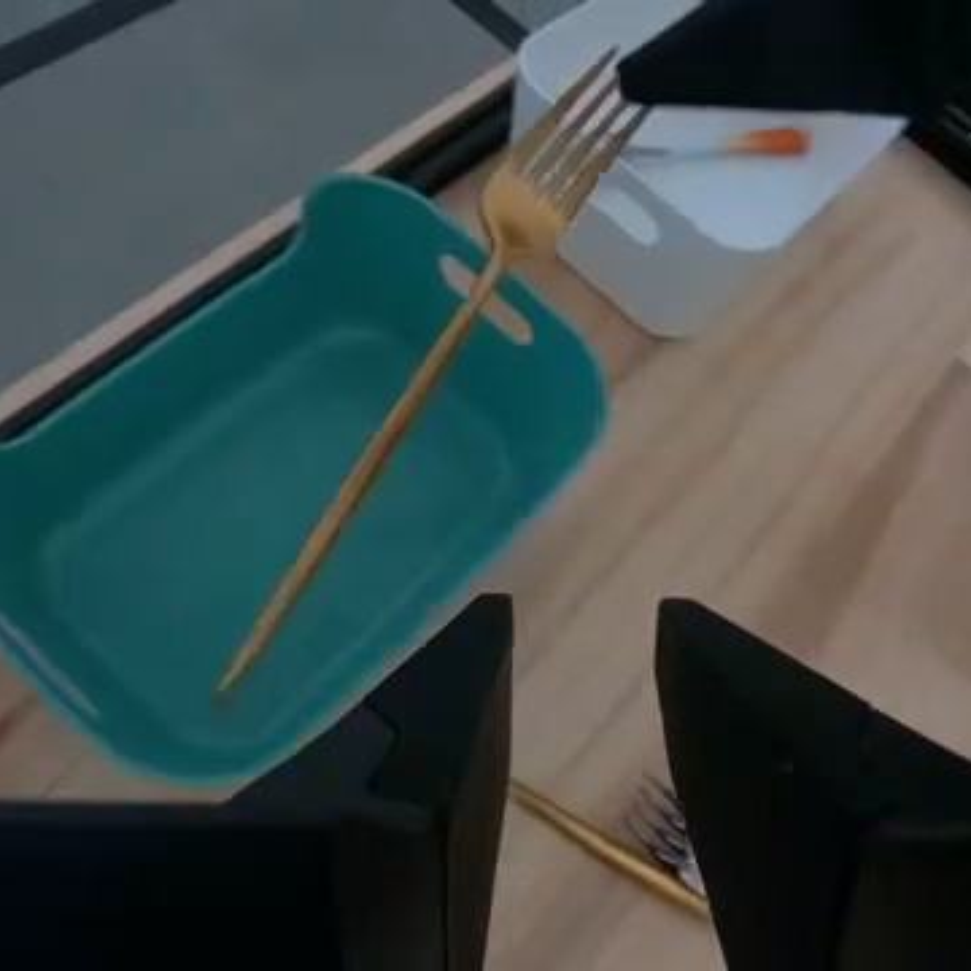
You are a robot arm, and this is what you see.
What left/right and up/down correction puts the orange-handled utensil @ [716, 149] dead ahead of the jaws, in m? In the plane normal to the approach direction, the tool must move to align with the orange-handled utensil @ [716, 149] by 0.096 m to the right and 0.070 m up.
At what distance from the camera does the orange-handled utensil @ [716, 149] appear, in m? The orange-handled utensil @ [716, 149] lies at roughly 0.471 m from the camera.
